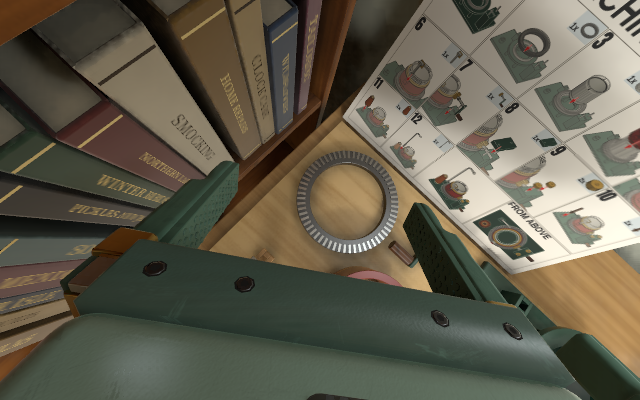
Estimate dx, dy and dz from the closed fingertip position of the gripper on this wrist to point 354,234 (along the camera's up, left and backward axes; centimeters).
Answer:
(-6.0, -5.4, -24.9)

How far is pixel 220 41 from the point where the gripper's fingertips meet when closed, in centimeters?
14.8

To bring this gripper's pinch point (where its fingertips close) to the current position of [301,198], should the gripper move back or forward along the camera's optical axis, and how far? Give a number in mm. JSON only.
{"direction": "forward", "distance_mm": 231}

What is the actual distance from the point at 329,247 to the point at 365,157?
0.17m

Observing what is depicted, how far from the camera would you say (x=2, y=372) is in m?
0.31

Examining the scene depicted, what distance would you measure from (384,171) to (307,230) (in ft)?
0.55

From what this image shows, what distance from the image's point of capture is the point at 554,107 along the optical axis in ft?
0.94

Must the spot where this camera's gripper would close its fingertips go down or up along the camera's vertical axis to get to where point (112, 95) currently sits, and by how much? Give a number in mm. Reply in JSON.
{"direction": "up", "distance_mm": 63}

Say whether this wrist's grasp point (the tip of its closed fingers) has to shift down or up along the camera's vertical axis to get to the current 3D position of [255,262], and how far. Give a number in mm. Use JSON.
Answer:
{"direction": "down", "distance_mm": 19}

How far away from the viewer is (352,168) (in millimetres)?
420

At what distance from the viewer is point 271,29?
0.21m

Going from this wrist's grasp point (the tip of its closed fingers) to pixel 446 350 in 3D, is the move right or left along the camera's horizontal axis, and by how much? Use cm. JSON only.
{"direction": "right", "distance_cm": 2.5}

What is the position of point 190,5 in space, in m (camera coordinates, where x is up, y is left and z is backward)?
(0.121, 0.081, -0.149)

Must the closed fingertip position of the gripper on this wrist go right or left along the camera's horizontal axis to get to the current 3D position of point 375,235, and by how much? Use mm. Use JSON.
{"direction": "right", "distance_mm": 88}

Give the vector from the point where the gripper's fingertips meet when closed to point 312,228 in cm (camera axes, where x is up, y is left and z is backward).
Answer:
(-4.8, 1.6, -22.9)

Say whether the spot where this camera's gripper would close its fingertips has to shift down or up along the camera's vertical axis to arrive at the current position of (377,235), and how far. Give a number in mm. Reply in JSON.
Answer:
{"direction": "down", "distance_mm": 61}

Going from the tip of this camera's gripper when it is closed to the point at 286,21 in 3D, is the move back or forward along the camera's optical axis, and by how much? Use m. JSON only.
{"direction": "forward", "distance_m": 0.063}

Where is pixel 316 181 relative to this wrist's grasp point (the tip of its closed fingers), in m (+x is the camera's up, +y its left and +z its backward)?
(0.029, 0.010, -0.255)

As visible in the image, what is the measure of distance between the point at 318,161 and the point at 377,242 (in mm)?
166

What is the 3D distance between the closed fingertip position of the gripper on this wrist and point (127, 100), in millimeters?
147
